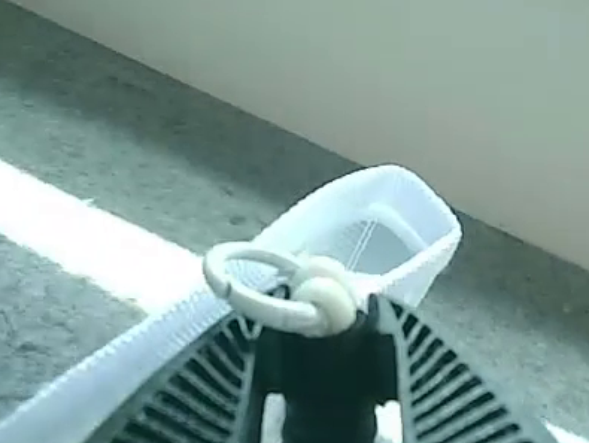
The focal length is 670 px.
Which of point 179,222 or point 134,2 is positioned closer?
point 179,222

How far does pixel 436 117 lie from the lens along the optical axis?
52.4cm

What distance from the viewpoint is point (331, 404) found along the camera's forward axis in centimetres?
11.7

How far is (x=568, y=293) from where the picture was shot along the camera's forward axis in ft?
1.690

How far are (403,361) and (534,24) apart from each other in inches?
16.35

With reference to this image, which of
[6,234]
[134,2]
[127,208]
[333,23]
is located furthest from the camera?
[134,2]

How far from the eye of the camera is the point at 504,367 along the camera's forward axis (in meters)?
0.436

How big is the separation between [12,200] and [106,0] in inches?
8.99

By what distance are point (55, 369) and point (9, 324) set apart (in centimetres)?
3.6

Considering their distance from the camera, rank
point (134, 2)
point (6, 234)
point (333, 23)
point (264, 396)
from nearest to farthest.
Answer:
point (264, 396) < point (6, 234) < point (333, 23) < point (134, 2)

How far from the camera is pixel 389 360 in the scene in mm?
111

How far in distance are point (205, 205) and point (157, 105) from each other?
123 millimetres

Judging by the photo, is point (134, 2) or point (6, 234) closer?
point (6, 234)

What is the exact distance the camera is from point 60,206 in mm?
442

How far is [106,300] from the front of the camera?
1.296 ft

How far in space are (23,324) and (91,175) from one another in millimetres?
131

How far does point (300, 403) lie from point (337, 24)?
438 mm

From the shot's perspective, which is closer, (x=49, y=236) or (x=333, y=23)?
(x=49, y=236)

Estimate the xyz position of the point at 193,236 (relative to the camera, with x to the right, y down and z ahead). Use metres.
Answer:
(-0.066, 0.009, 0.452)

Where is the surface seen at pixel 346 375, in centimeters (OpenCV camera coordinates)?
(0.9, 2.6, 11.5)

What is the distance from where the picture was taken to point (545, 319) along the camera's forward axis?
1.587 feet

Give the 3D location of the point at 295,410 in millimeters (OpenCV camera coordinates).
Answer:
(0, 32, 118)

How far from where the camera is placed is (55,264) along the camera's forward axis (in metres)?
0.406
